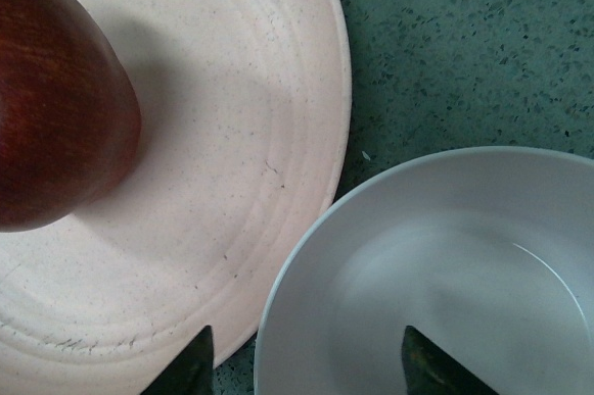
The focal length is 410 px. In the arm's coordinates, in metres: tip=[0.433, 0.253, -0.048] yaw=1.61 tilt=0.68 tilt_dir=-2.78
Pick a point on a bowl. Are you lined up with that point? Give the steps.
Bowl: pixel (429, 302)
Going straight down, the gripper lands at: (319, 324)
Offset right in the picture ~ 0.037 m
Offset up in the picture ~ 0.009 m
Picture right, in the arm's axes = (cos(yaw), sin(yaw)) = (cos(1.61), sin(1.61)) = (-0.039, 0.999)
Picture up, in the arm's axes = (-sin(yaw), cos(yaw)) = (-0.999, -0.039)
Move = offset right * picture right + offset up * picture up = 0.037 * (-0.039, 0.999) + 0.009 * (-0.999, -0.039) = (-0.010, 0.037) m
Target = tip + move = (0.433, 0.253) + (-0.010, 0.037) = (0.423, 0.290) m
Length of the move = sqrt((-0.010)**2 + 0.037**2) = 0.038 m
Lined up (within 0.02 m)? 0.038 >= 0.02, so no
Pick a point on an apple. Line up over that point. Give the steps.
Apple: pixel (32, 118)
Going straight down, the gripper lands at: (319, 324)
Offset right in the picture ~ -0.070 m
Offset up in the picture ~ 0.056 m
Picture right, in the arm's axes = (cos(yaw), sin(yaw)) = (cos(1.61), sin(1.61)) = (-0.039, 0.999)
Picture up, in the arm's axes = (-sin(yaw), cos(yaw)) = (-0.999, -0.039)
Move = offset right * picture right + offset up * picture up = -0.070 * (-0.039, 0.999) + 0.056 * (-0.999, -0.039) = (-0.053, -0.072) m
Target = tip + move = (0.433, 0.253) + (-0.053, -0.072) = (0.380, 0.181) m
Length of the move = sqrt((-0.053)**2 + (-0.072)**2) = 0.089 m
Lined up before moving (within 0.02 m)? 0.089 >= 0.02, so no
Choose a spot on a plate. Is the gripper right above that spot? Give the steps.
Plate: pixel (247, 180)
Going straight down, the gripper lands at: (319, 324)
Offset right in the picture ~ -0.029 m
Offset up in the picture ~ 0.054 m
Picture right, in the arm's axes = (cos(yaw), sin(yaw)) = (cos(1.61), sin(1.61)) = (-0.039, 0.999)
Picture up, in the arm's axes = (-sin(yaw), cos(yaw)) = (-0.999, -0.039)
Move = offset right * picture right + offset up * picture up = -0.029 * (-0.039, 0.999) + 0.054 * (-0.999, -0.039) = (-0.053, -0.031) m
Target = tip + move = (0.433, 0.253) + (-0.053, -0.031) = (0.380, 0.222) m
Length of the move = sqrt((-0.053)**2 + (-0.031)**2) = 0.061 m
Lined up (within 0.02 m)? 0.061 >= 0.02, so no
